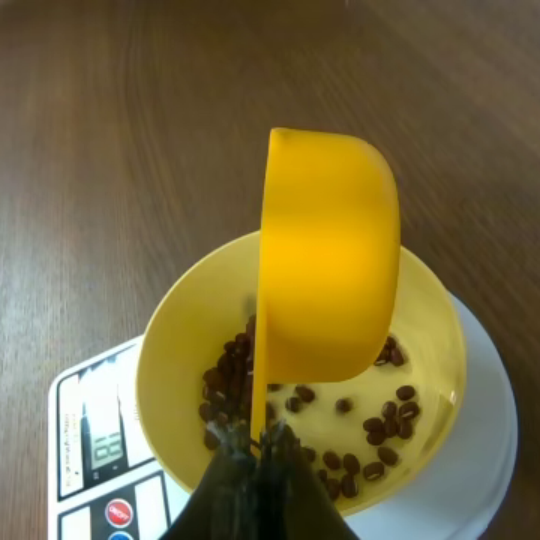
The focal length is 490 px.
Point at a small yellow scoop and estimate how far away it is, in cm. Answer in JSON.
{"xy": [299, 297], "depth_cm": 9.9}
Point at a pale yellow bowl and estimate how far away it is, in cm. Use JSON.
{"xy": [203, 312], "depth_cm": 21.5}
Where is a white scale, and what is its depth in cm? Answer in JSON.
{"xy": [116, 500], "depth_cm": 22.2}
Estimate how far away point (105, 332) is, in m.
0.31
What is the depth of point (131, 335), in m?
0.30
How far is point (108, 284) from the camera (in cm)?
33.5
